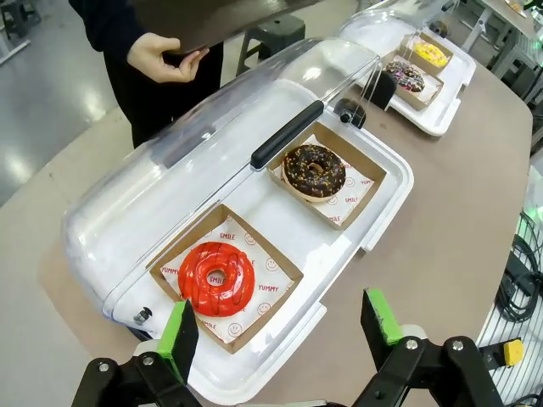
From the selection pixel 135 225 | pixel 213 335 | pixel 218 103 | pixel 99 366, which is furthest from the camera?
pixel 213 335

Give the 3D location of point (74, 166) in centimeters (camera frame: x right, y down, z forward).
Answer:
(-104.1, -21.5, 139.1)

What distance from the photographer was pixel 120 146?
4.825 ft

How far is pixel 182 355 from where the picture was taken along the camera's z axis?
10.8cm

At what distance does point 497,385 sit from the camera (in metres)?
0.481

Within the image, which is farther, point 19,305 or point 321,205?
point 19,305

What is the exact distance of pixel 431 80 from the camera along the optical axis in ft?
1.998

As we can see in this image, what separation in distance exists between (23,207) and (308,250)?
159.9 centimetres

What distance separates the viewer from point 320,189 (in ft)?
1.376

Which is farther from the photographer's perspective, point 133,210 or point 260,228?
point 260,228

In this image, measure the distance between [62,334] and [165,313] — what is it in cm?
112.7

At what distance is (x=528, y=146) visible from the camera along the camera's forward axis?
0.611 meters

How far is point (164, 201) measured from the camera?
23.6 centimetres

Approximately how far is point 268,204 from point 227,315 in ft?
0.551

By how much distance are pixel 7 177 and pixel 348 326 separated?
77.87 inches

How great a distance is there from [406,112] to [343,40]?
0.807 ft

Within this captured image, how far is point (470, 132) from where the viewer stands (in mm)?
582

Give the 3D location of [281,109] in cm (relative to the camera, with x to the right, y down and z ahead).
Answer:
(1.0, -9.2, 28.1)

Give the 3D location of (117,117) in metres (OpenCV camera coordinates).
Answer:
(-0.871, -0.511, 1.551)

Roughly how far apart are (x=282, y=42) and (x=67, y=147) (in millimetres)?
1309

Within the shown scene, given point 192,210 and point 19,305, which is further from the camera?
point 19,305

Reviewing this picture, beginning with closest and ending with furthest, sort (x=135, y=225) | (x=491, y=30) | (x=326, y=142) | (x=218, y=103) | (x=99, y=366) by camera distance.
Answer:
(x=99, y=366) → (x=135, y=225) → (x=218, y=103) → (x=326, y=142) → (x=491, y=30)

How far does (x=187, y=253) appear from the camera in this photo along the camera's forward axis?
1.266ft
